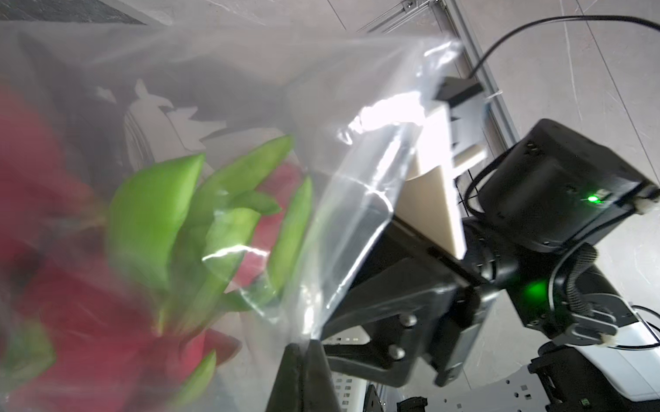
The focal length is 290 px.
From the surface at (526, 65) to the surface at (518, 294) it is sixty-nine centimetres.
Of the surface at (518, 294) and the surface at (180, 14), the one farther from the camera is the surface at (180, 14).
In camera coordinates, the surface at (555, 164) has a depth of seventeen centimetres.
The camera sees the surface at (335, 0) at a depth of sixty-three centimetres.
The distance from the camera to the surface at (547, 13) is sixty-nine centimetres.
From the look of it, the surface at (645, 47) is sixty-six centimetres from the camera.
The depth of the surface at (526, 65) is seventy-two centimetres.
